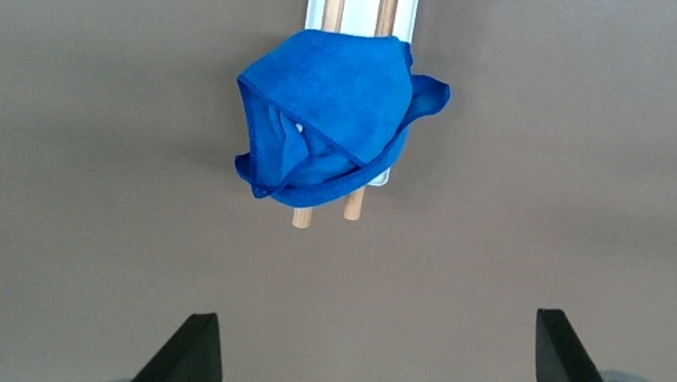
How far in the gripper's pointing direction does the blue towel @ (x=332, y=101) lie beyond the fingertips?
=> ~0.25m
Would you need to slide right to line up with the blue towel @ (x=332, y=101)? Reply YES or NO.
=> NO
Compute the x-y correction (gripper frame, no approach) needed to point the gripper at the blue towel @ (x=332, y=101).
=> left 0.05m, up 0.05m
